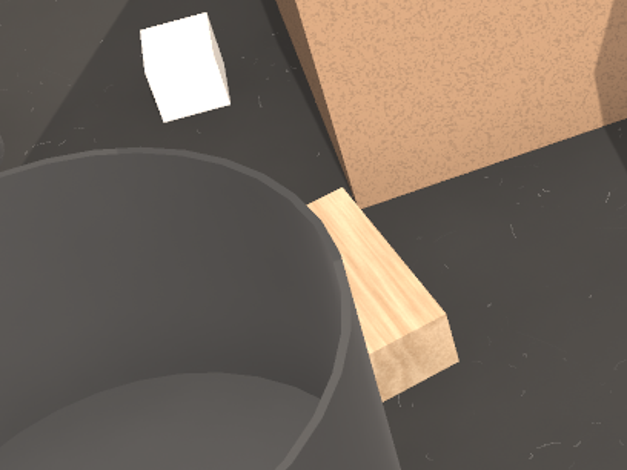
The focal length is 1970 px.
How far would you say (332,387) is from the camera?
0.58m

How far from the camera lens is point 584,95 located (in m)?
0.80

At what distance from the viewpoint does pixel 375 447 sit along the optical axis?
0.62 m

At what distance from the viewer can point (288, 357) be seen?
729mm

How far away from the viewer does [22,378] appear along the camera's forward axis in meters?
0.75

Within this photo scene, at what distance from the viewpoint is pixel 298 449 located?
568mm

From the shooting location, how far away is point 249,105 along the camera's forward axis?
2.882ft
